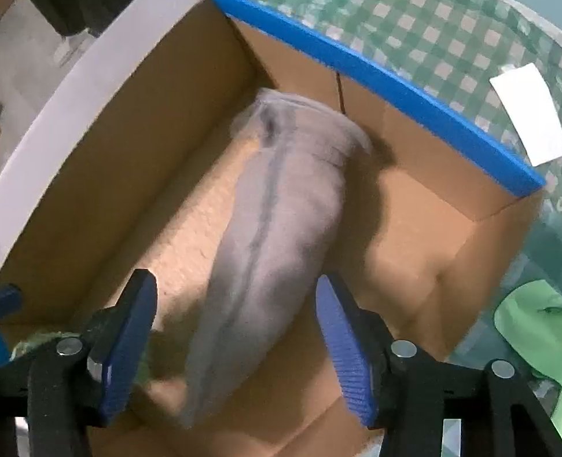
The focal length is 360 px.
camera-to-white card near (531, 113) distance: 52.1 cm.
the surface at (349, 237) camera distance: 25.4 cm.
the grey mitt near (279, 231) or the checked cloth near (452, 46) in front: The grey mitt.
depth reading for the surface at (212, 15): 20.2 cm.
